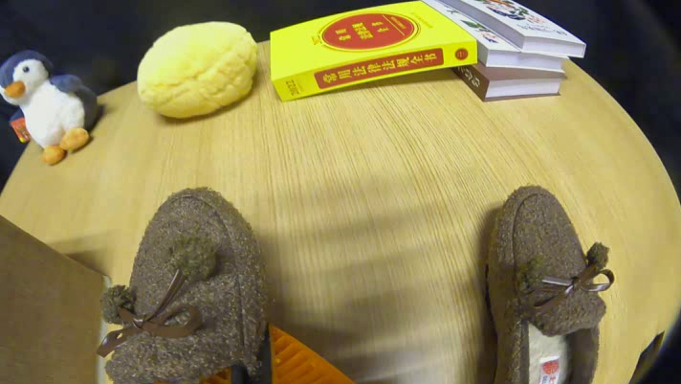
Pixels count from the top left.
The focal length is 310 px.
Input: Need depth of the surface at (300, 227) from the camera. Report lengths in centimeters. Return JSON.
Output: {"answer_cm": 27.9}
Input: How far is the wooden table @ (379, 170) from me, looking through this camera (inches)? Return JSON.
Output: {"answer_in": 12.2}
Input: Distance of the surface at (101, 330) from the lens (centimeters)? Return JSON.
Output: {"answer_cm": 20.1}
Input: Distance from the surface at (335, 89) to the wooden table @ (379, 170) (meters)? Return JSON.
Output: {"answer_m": 0.162}
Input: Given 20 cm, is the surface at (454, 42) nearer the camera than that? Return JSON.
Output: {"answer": false}
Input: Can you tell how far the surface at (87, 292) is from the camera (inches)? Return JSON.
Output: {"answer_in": 7.9}
